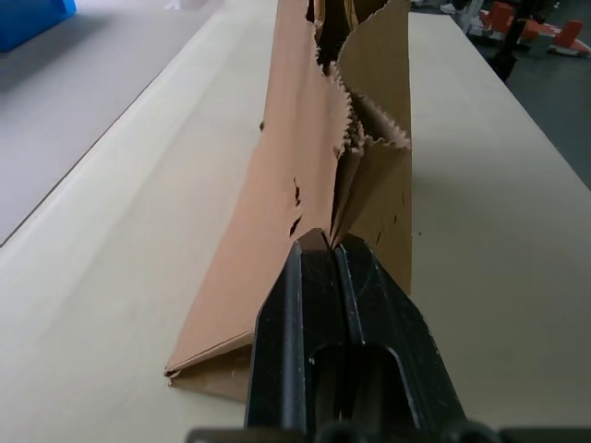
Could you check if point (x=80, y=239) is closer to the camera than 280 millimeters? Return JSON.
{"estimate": true}
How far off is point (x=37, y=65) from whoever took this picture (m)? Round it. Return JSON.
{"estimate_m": 0.37}
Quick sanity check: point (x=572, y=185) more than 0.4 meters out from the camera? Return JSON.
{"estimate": false}
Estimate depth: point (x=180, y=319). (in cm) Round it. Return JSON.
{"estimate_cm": 18}
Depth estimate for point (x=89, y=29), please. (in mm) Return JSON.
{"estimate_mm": 454}
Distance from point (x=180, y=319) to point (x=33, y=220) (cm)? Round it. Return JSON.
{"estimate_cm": 12}
